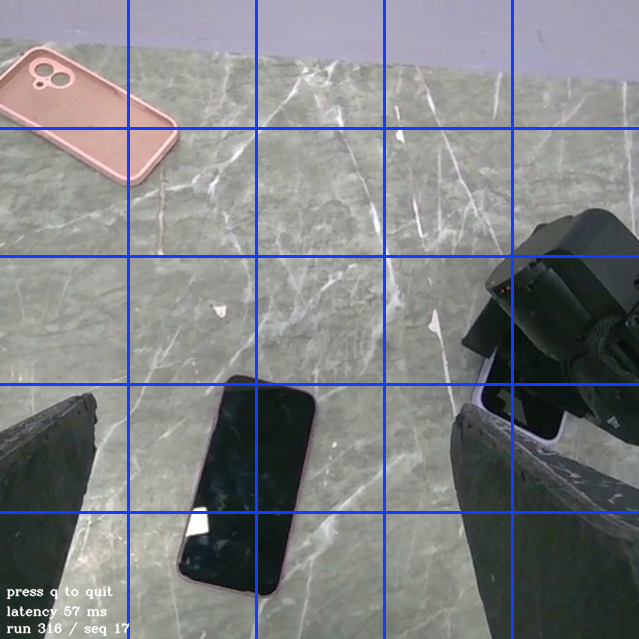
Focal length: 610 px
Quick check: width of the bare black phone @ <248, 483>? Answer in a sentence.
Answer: From the image, the width of the bare black phone @ <248, 483> is estimated at 2.8 inches.
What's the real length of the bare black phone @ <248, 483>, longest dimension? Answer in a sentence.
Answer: Judging from the image, the bare black phone @ <248, 483> is about 5.7 inches long.
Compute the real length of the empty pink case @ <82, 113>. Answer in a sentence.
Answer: The longest measurement of the empty pink case @ <82, 113> is around 6.2 inches.
